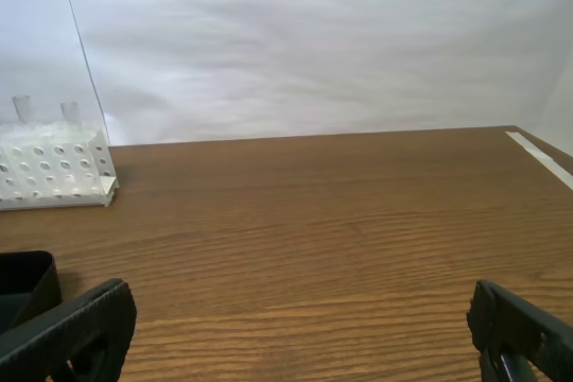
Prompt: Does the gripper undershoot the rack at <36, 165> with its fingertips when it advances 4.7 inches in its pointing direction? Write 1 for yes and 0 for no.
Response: 1

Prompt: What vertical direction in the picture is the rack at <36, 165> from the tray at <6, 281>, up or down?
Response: up

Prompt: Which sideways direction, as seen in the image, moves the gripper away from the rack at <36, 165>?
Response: right

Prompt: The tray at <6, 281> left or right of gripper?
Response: left

